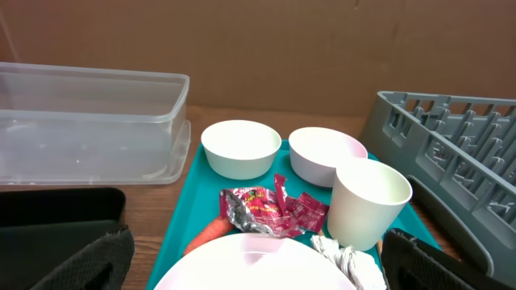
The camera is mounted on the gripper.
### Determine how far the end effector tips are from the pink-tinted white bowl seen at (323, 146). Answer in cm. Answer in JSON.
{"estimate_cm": 37}

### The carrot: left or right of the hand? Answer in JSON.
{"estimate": "left"}

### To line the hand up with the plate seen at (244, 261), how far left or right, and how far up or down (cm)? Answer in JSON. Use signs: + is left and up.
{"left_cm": 1, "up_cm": -15}

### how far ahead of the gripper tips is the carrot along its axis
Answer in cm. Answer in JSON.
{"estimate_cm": 14}

